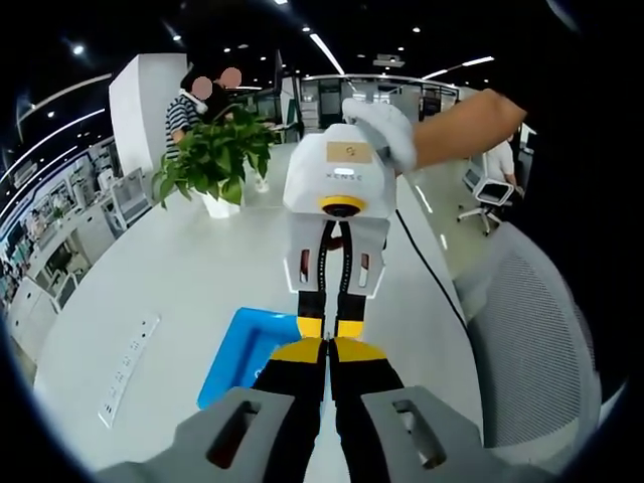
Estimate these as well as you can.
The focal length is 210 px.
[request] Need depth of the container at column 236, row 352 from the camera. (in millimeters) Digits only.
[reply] 261
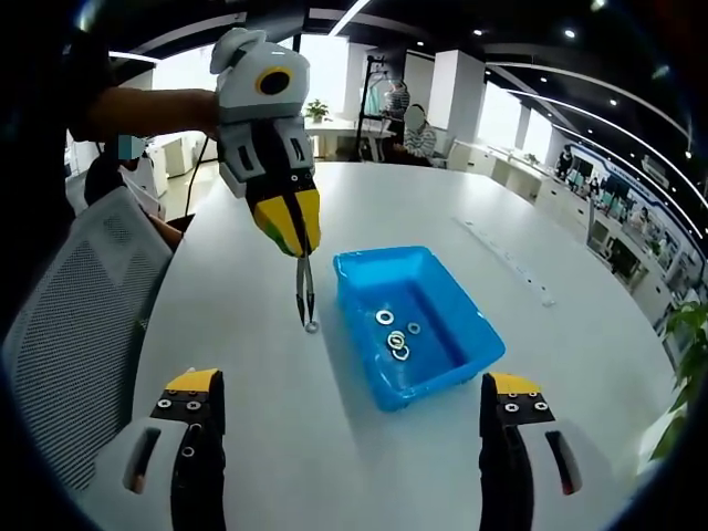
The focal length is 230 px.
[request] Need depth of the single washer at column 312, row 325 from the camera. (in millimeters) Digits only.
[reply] 241
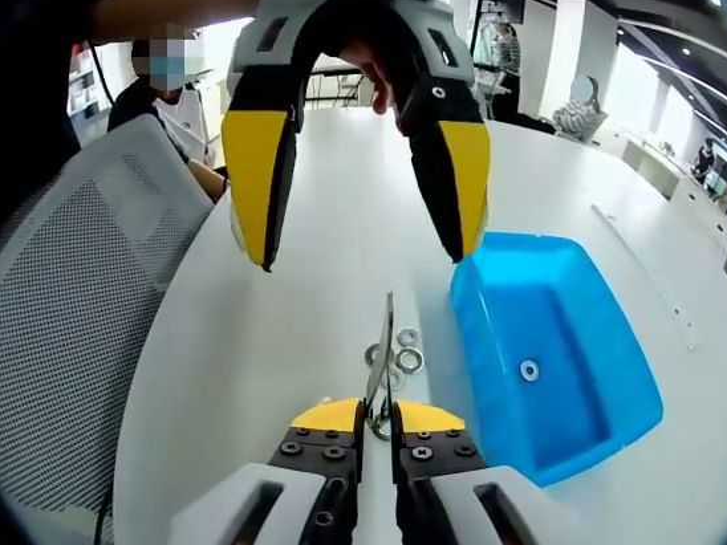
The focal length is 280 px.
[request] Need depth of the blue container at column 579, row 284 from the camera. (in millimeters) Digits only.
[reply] 181
